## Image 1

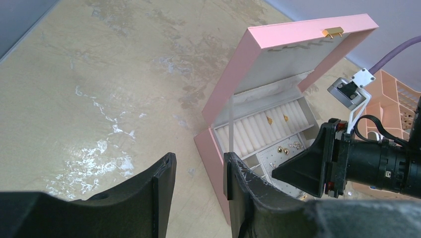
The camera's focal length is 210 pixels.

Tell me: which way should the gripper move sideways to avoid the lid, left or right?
left

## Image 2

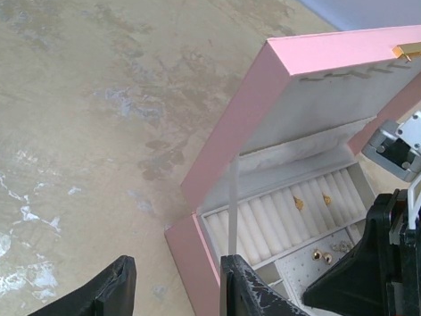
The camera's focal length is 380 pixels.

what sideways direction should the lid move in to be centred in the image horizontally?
left

